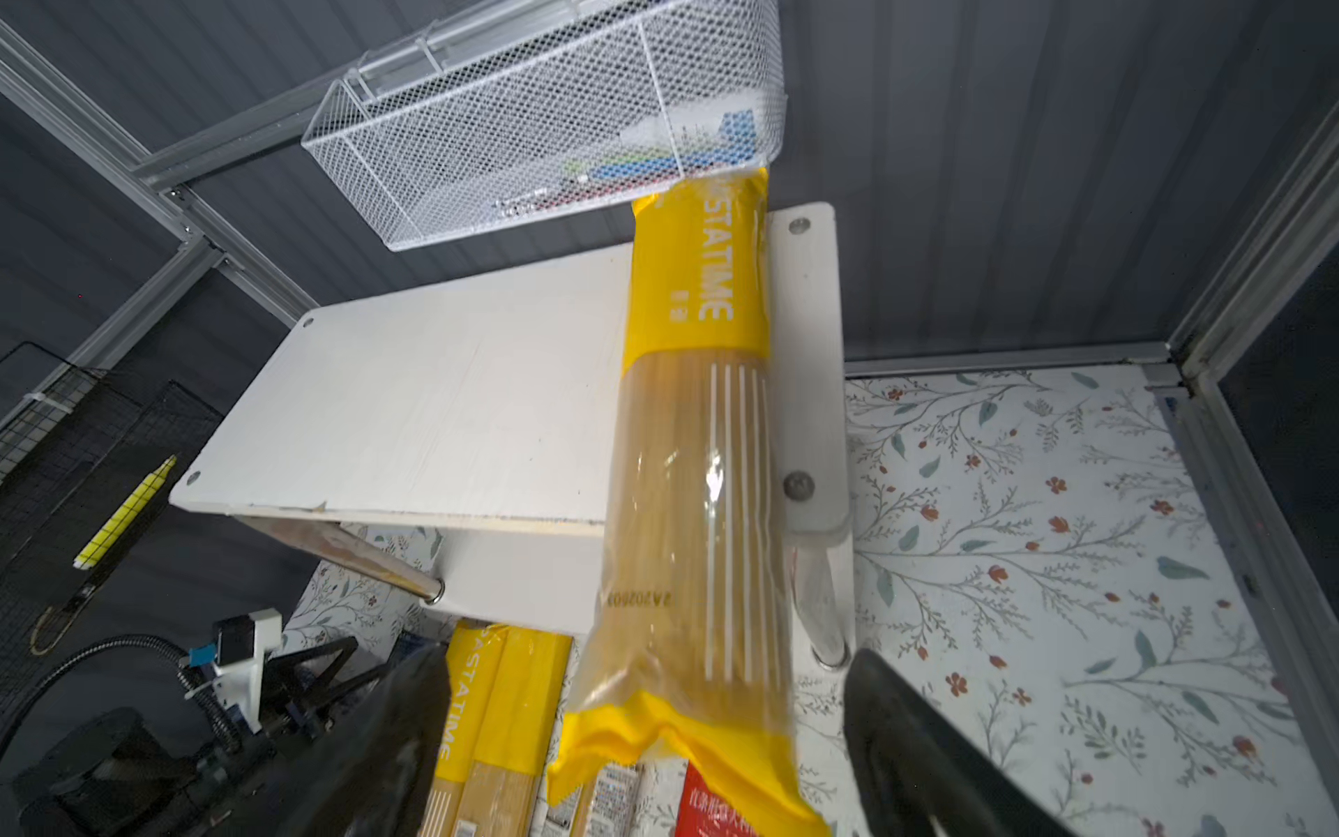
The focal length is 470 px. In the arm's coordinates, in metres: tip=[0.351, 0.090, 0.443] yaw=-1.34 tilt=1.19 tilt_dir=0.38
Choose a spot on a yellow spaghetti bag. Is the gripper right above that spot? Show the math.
Yellow spaghetti bag: at (681, 681)
Going straight down, the gripper lands at: (707, 718)
Gap right in the image ~ -0.006 m
Gap up in the image ~ 0.008 m
Image right, in the arm's axes = (cos(yaw), sin(yaw)) = (cos(-1.34), sin(-1.34)) = (0.229, -0.973)
Image up, in the arm's axes = (-sin(yaw), cos(yaw)) = (0.973, 0.229)
Move = gap right * image right + gap up * image up = -0.006 * (0.229, -0.973) + 0.008 * (0.973, 0.229) = (0.006, 0.008) m
Target = tip + move = (0.351, 0.090) + (0.006, 0.008) = (0.357, 0.098) m
Length of the move = sqrt(0.006**2 + 0.008**2) = 0.010 m
Lined up (within 0.02 m)? 0.010 < 0.02, so yes
